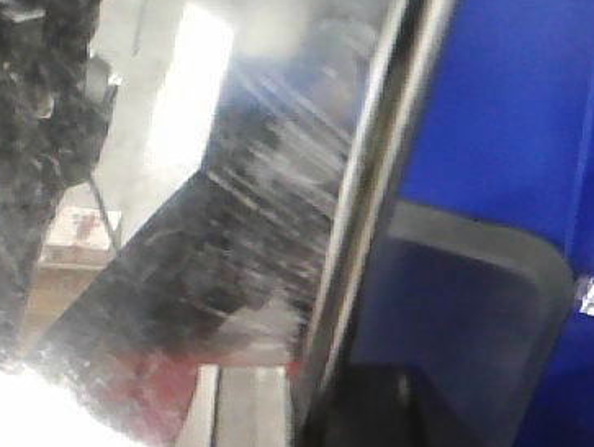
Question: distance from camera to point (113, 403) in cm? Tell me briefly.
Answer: The depth at point (113, 403) is 27.3 cm.

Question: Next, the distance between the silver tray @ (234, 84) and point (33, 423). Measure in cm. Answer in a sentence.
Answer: The direct distance between the silver tray @ (234, 84) and point (33, 423) works out to 15.8 cm.

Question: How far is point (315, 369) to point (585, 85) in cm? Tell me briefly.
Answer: The Euclidean distance from point (315, 369) to point (585, 85) measures 20.1 cm.

